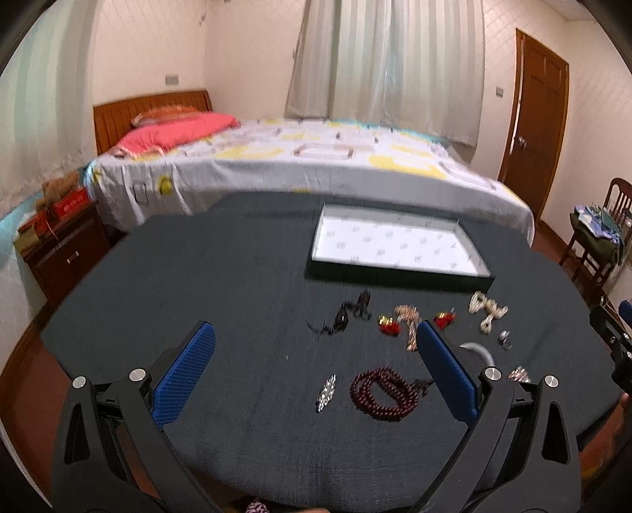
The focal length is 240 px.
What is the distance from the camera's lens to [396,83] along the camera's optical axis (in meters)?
1.510

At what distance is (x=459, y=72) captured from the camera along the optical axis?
1302 millimetres

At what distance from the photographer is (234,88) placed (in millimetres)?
1768

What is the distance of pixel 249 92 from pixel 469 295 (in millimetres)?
2273

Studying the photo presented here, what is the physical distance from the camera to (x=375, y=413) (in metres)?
0.205

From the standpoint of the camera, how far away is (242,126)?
159.2 centimetres

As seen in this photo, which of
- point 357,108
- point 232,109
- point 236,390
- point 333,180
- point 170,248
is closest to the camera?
point 236,390

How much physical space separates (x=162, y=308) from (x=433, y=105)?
2.129 meters

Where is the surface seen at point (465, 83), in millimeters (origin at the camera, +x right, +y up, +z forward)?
(1236, 1418, 1350)

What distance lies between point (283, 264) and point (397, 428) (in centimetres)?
30.1

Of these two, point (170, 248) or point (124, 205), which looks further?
point (124, 205)

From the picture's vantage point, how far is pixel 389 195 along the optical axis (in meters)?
0.687

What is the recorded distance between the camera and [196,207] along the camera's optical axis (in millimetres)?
800

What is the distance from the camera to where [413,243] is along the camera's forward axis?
0.475m

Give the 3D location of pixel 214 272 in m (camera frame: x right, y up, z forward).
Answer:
(-0.170, -0.029, 0.379)

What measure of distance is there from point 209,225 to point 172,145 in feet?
2.739

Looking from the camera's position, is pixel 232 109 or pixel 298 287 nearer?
pixel 298 287
